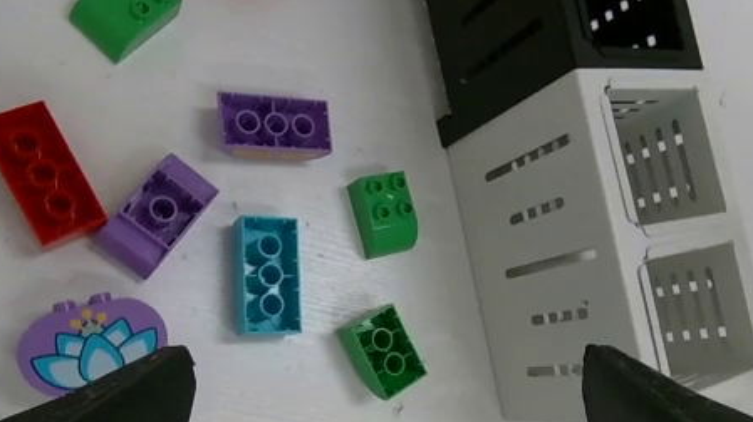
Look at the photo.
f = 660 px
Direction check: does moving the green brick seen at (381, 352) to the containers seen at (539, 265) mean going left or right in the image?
right
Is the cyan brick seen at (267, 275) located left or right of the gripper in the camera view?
left
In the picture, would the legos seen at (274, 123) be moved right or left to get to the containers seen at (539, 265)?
right
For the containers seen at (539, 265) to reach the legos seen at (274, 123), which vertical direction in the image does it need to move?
up
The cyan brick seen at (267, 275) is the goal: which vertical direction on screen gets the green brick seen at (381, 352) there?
up
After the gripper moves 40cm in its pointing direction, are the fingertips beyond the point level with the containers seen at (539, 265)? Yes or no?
yes
